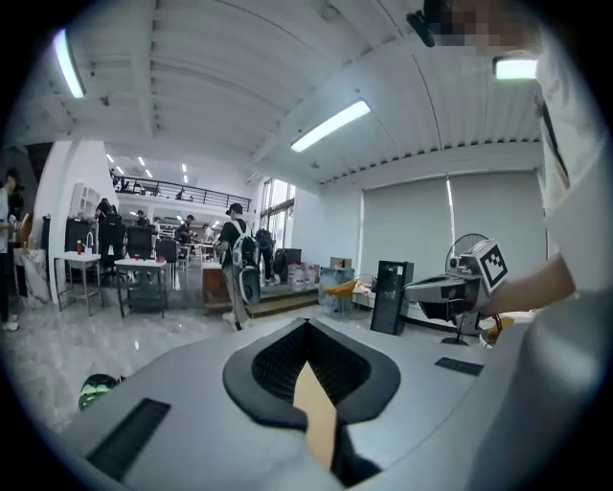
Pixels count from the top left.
Question: Tell which is farther away: the backpack near [238, 261] or the spot at pixel [351, 170].
Answer: spot at pixel [351, 170]

Question: depth from camera for the spot at pixel [311, 172]
Answer in m. Digits only.
Answer: 3.34

Question: Which is further into the scene, the spot at pixel [294, 184] or the spot at pixel [361, 318]?
Answer: spot at pixel [294, 184]

Question: I want the one farther from the camera, the spot at pixel [276, 172] or the spot at pixel [217, 123].
Answer: spot at pixel [276, 172]

Question: What is the depth value of the spot at pixel [194, 142] in m? Digits only.
Answer: 1.91

Question: Estimate how far the backpack near [238, 261] lies from the spot at pixel [361, 318] in the physical scene. Answer in m. Digits only.
Answer: 2.31

Question: how far away is the spot at pixel [276, 172] from the spot at pixel [351, 170]
Answer in m. Digits only.
Answer: 1.71

